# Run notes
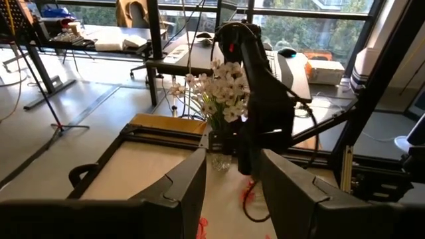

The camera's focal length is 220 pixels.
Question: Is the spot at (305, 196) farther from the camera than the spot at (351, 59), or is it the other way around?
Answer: the spot at (351, 59)

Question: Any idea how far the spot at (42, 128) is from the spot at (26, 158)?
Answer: 0.46 metres

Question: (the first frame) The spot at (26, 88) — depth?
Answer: 2.87 metres

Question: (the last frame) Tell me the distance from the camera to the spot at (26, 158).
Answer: 1.85 metres

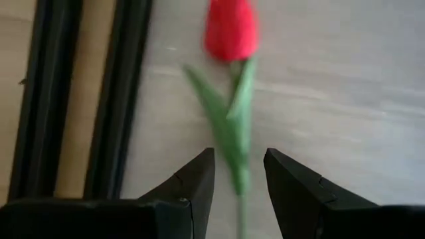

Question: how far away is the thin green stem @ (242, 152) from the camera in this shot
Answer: 0.15 metres

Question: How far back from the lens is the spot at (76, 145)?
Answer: 0.14 metres

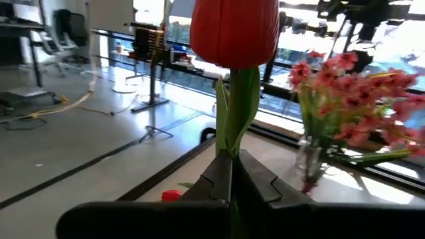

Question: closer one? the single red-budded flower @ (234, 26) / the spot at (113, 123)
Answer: the single red-budded flower @ (234, 26)

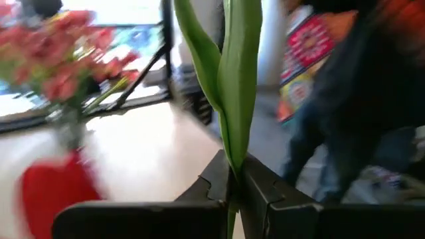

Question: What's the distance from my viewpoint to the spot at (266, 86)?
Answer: 3.63 metres

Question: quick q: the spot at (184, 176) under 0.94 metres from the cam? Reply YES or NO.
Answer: YES

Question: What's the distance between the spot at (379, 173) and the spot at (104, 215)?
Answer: 2.04 metres

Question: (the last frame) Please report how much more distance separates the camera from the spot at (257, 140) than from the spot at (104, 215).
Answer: 2.18 metres

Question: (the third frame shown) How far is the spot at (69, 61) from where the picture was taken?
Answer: 4.16 metres

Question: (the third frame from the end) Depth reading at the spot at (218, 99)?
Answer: 0.15 metres

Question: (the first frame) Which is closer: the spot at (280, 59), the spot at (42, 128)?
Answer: the spot at (280, 59)

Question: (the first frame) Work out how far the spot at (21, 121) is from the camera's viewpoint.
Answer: 2.27 metres

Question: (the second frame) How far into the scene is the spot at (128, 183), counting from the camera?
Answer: 0.15 metres

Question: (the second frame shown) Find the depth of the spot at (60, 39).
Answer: 0.13 metres

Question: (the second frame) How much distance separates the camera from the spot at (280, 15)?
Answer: 0.15 metres

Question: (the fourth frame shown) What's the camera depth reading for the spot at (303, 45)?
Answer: 1.91 metres

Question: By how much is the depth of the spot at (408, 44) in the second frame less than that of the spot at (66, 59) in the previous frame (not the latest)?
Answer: 3.84 metres

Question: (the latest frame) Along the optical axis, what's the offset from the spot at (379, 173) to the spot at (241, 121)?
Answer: -1.51 metres

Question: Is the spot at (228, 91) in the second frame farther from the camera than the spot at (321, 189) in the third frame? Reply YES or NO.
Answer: NO

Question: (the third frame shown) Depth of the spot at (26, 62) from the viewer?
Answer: 3.34 metres

